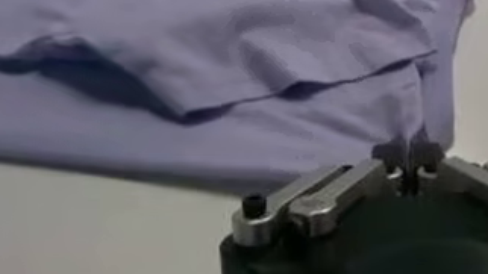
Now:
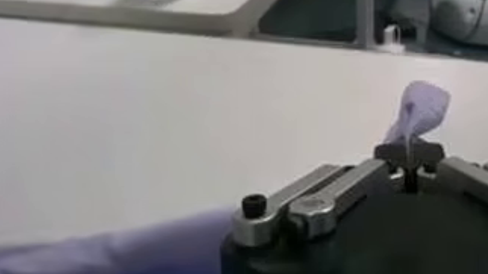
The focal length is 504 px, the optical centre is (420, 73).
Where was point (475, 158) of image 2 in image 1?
out of view
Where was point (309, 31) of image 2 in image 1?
out of view
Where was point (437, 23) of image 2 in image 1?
out of view
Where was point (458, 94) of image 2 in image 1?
out of view
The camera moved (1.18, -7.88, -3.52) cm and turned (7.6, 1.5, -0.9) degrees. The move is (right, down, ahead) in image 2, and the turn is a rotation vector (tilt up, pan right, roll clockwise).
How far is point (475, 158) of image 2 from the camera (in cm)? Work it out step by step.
Match in image 1: out of view, so can't triangulate
Depth by eye ≈ 40.7 cm
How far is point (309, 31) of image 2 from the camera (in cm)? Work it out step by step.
Match in image 1: out of view, so can't triangulate
Depth by eye ≈ 235.7 cm
